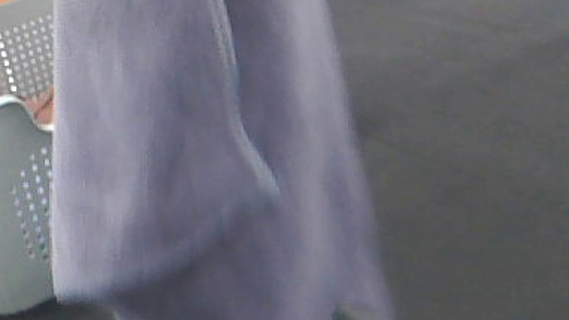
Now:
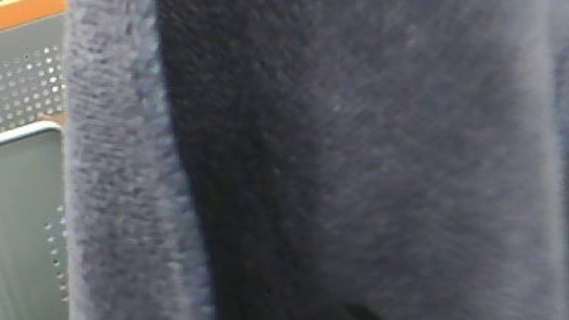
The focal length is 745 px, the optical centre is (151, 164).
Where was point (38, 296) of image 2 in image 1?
[8, 255]
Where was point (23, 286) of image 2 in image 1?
out of view
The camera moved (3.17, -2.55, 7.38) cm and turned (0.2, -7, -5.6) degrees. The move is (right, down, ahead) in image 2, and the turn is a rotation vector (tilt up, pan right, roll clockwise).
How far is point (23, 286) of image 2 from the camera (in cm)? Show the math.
Same point in image 1: out of view, so can't triangulate
Depth by eye ~ 49.8 cm
